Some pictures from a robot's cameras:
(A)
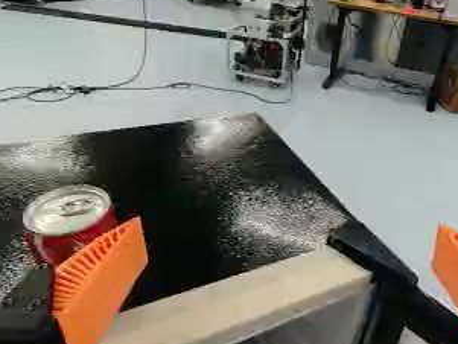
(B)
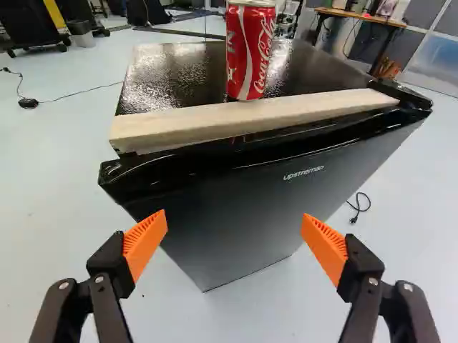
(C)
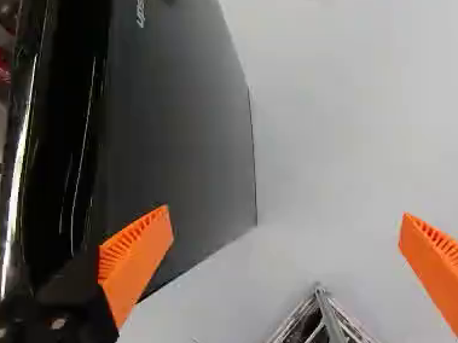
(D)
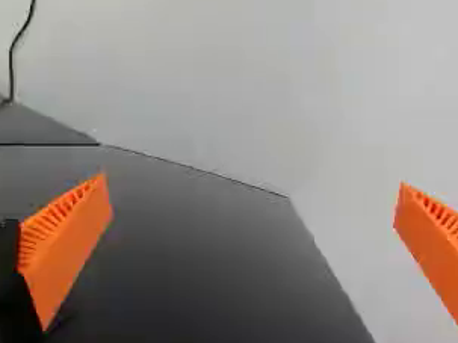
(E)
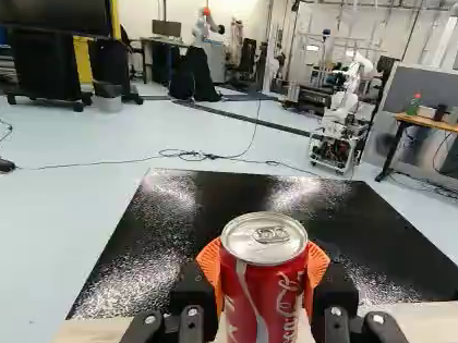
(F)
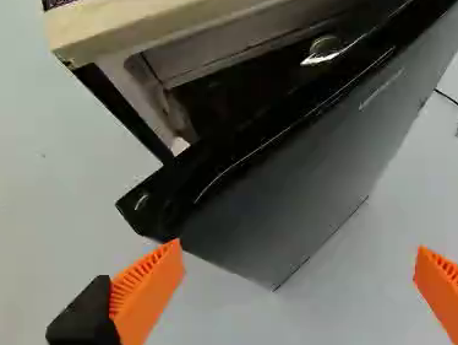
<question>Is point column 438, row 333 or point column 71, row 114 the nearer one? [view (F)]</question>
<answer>The nearer one is point column 438, row 333.</answer>
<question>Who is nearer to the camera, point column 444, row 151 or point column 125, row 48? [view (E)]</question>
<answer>Point column 444, row 151 is in front.</answer>
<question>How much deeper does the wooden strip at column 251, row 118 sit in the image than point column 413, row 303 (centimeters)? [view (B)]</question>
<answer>It's 13.6cm farther away.</answer>
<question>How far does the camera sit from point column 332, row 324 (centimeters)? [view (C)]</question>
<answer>About 53.5cm from the camera.</answer>
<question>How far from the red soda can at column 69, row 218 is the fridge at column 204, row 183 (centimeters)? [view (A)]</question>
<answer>17.6cm</answer>
